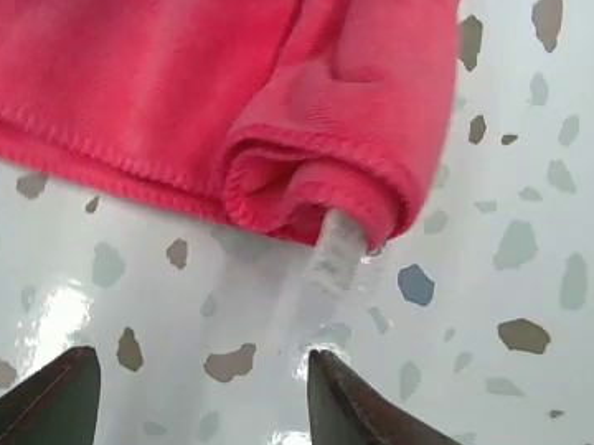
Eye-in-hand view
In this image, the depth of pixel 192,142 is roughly 22 cm.
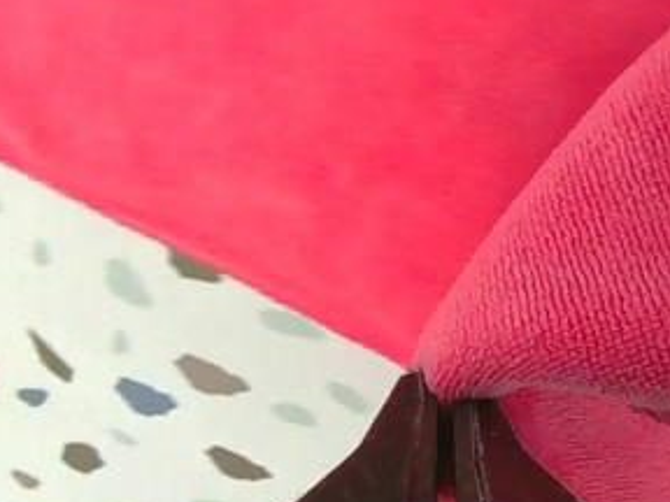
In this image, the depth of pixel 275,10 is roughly 19 cm.
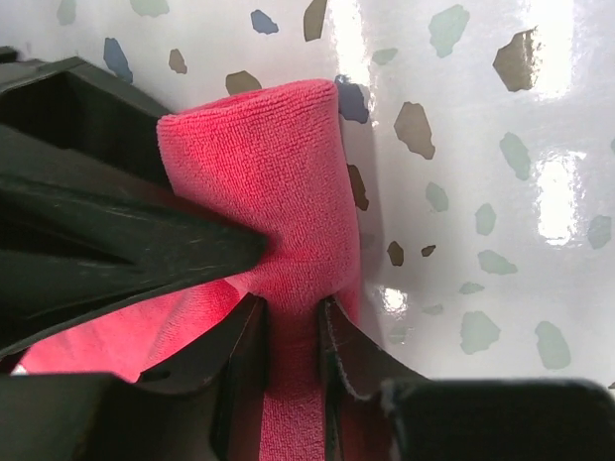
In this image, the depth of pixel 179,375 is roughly 7 cm.
